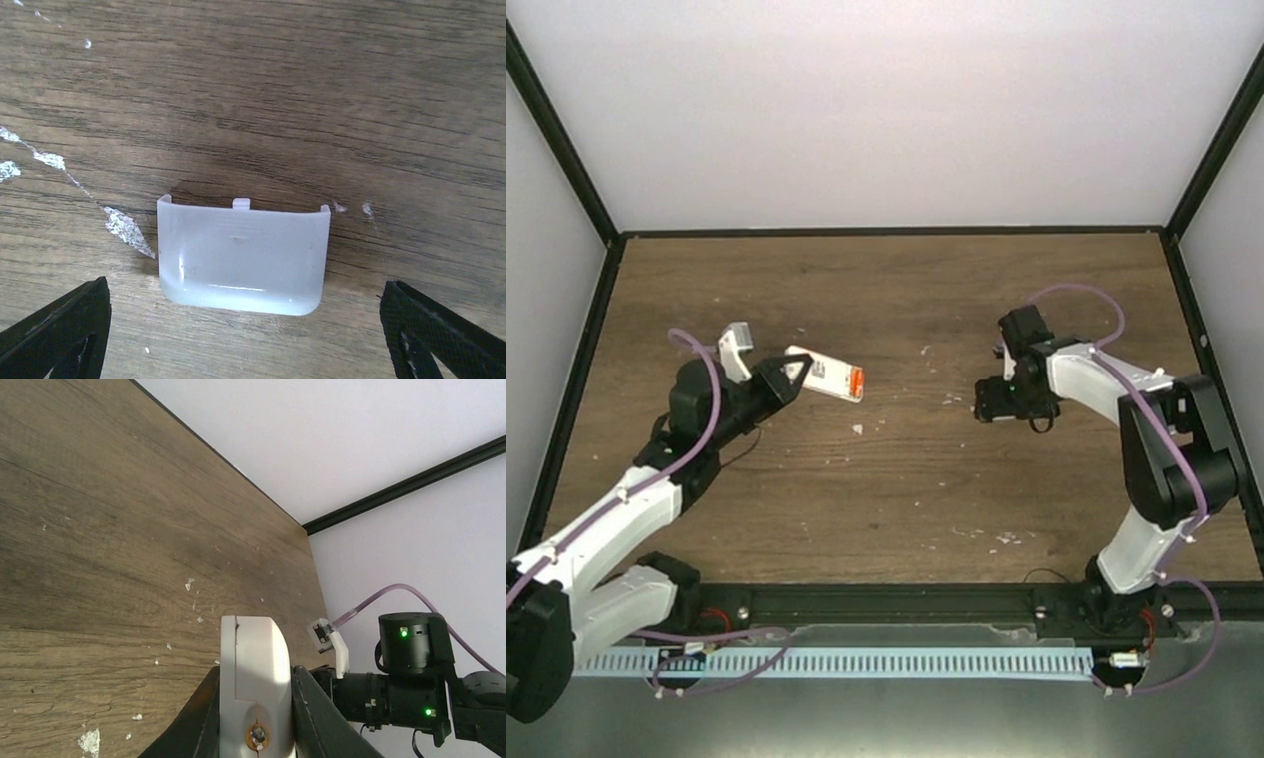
Q: What horizontal-and-vertical displacement aligns the gripper with the cover located at column 242, row 257?
A: left 0.4 centimeters, up 1.2 centimeters
Q: By how much should the gripper move forward to bring its tips level with the cover located at column 242, row 257?
A: roughly 0.6 centimeters
